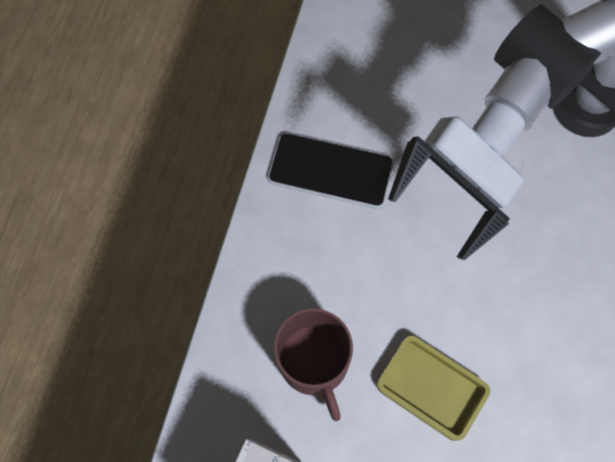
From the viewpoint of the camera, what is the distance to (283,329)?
0.79 metres

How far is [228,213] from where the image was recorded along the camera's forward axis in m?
1.57

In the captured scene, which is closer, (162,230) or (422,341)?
(422,341)

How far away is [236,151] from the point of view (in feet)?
5.29

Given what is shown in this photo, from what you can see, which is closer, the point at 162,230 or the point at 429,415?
the point at 429,415

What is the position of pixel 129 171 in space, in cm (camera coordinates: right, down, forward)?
(-40.4, -13.4, 159.9)

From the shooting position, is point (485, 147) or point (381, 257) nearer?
point (485, 147)

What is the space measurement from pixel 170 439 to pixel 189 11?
1.19 metres

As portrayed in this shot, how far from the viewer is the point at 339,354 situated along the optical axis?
0.86 meters

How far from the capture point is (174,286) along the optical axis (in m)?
1.52

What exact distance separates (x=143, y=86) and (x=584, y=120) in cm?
107.6

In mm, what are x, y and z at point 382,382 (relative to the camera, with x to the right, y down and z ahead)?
(89, 178, 829)

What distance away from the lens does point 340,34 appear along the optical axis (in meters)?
1.00

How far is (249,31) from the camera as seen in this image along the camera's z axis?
5.600 feet

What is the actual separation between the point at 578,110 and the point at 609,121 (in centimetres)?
4.1

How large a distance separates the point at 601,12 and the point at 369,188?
0.36 meters

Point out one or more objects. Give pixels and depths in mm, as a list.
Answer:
- tray [433, 388]: 846 mm
- mug [314, 354]: 858 mm

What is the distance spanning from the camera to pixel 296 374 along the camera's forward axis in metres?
0.85
